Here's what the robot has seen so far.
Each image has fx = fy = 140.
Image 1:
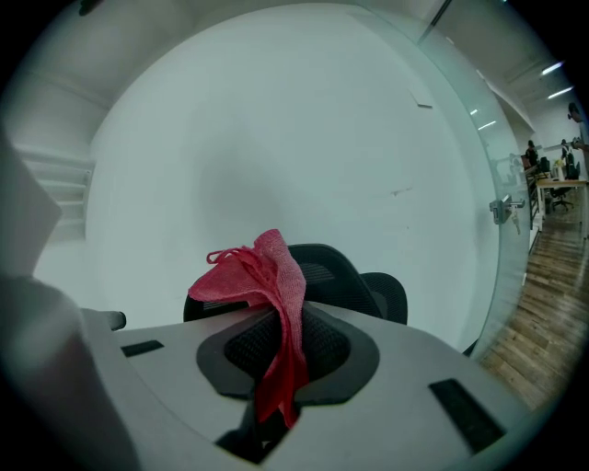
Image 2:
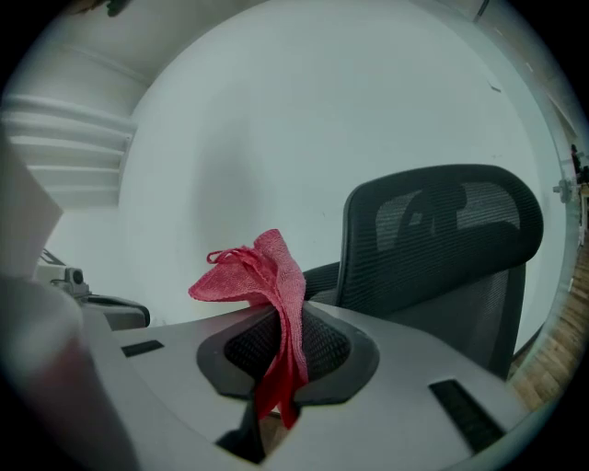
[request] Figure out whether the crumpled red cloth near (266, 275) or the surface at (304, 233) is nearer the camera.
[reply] crumpled red cloth near (266, 275)
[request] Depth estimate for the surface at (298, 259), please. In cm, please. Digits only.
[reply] 29.5
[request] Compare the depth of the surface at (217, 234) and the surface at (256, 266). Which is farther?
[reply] surface at (217, 234)
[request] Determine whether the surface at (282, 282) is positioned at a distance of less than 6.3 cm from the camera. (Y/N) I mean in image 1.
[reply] N
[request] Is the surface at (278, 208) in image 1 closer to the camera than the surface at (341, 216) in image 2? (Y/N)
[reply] N
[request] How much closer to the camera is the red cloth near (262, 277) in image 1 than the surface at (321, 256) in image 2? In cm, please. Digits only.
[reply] 18.3
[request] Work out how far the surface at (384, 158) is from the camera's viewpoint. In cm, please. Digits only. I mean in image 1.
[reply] 30.9
